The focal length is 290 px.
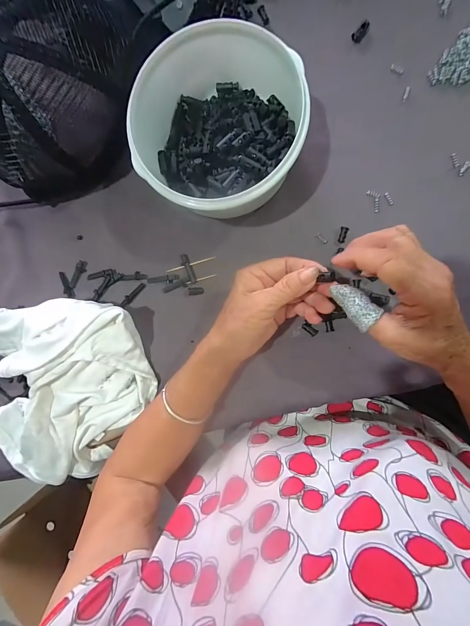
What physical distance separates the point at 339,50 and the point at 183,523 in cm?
51.2

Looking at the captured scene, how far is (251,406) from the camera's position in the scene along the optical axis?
1.105 feet

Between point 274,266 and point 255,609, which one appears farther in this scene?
point 274,266

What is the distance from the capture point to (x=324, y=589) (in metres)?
0.16

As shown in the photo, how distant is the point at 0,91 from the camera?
0.24 meters

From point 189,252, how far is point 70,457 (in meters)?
0.28

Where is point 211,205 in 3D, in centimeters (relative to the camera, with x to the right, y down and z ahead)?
(-2.1, -9.8, 26.4)

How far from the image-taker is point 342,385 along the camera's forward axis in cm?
31.5

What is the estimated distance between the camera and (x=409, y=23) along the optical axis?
0.993ft

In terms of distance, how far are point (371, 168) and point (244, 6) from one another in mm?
228

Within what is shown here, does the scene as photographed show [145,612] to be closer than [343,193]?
Yes

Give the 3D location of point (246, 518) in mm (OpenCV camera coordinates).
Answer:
(9, 159, 225)

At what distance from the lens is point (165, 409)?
0.959 ft

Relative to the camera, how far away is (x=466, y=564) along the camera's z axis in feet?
0.56

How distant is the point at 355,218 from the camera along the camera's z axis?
391mm

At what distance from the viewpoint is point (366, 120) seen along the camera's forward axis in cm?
34.6

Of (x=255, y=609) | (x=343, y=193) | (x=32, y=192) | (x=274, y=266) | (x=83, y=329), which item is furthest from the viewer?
(x=343, y=193)

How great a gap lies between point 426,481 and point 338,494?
0.225 feet

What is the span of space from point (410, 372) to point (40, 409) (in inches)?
15.83

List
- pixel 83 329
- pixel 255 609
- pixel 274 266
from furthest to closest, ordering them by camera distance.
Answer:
pixel 83 329, pixel 274 266, pixel 255 609

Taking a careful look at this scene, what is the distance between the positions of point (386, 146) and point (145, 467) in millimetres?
443

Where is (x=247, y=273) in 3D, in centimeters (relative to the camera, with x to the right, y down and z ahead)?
(1.1, -3.7, 27.4)

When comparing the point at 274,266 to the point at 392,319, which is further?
the point at 274,266
